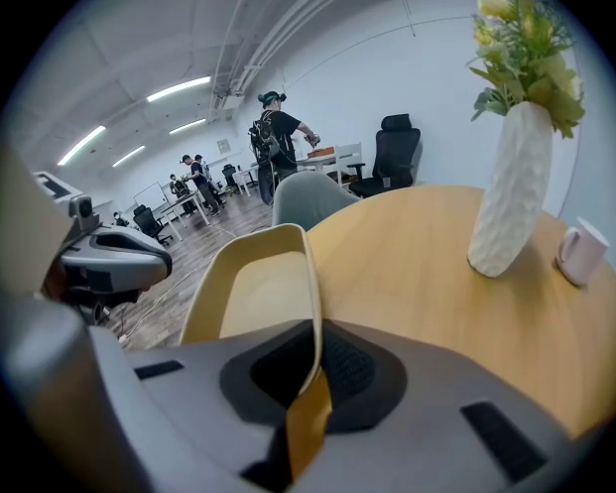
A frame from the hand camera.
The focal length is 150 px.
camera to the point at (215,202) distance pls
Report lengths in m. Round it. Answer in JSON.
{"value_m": 3.52}

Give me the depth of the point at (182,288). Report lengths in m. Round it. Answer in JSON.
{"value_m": 1.50}

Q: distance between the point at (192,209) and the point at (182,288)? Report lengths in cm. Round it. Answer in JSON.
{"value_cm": 449}

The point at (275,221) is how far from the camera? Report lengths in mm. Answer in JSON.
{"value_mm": 563}

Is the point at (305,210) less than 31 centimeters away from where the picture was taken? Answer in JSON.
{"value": false}

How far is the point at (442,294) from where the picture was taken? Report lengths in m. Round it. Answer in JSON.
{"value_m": 0.13}

